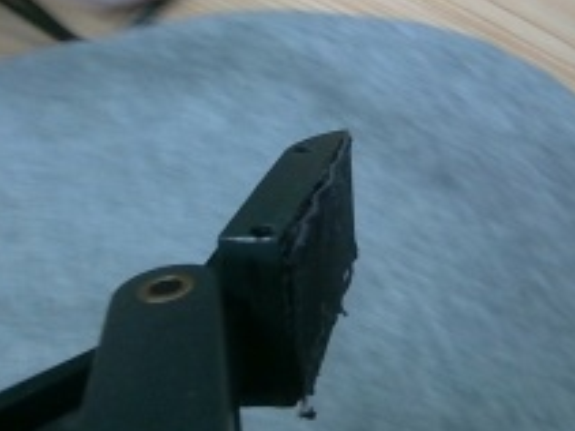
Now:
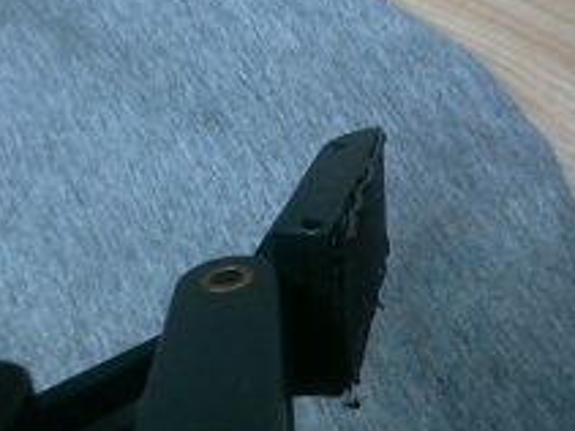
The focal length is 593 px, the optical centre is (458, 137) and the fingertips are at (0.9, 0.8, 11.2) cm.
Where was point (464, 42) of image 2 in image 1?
out of view
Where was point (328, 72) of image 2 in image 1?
[539, 155]
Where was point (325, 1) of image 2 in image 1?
[536, 97]
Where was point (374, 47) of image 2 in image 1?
out of view
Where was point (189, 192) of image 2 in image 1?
[424, 237]
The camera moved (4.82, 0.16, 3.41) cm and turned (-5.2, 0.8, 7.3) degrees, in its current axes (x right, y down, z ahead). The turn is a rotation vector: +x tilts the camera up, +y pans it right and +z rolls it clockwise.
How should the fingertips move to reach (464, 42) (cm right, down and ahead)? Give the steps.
In image 1: out of view, so can't triangulate
Depth by eye: about 13.6 cm
Right of the camera = (x - centre x) * depth / focal length = (464 - 458) * 13.6 / 593 = 0.1 cm
Down from the camera = (y - centre y) * depth / focal length = (42 - 137) * 13.6 / 593 = -2.2 cm
From the fingertips = (right, down, depth) - fingertips = (0.1, -2.2, 13.6) - (0.9, 0.8, 11.2) = (-0.8, -3.0, 2.4) cm
Would the fingertips close on that exact spot? no
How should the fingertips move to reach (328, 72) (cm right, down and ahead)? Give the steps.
In image 1: (539, 155)
Lens distortion: small
Without the rotation = (539, 155) rotated by (5.2, -0.8, -7.3) degrees = (529, 91)
Shift in x = 529 - 328 = 201 px
Pixels from centre = 529 - 458 = 71 px
Depth = (focal length * move right - pixels from centre * move ahead) / shift = (593 * 4.82 - 71 * 3.41) / 201 = (2858.26 - 242.11) / 201 = 2616.15 / 201 = 13.0 cm
Right of the camera = (x - centre x) * depth / focal length = (328 - 458) * 13.0 / 593 = -2.8 cm
Down from the camera = (y - centre y) * depth / focal length = (72 - 137) * 13.0 / 593 = -1.4 cm
From the fingertips = (right, down, depth) - fingertips = (-2.8, -1.4, 13.0) - (0.9, 0.8, 11.2) = (-3.7, -2.2, 1.8) cm
Would the fingertips close on that exact spot? no
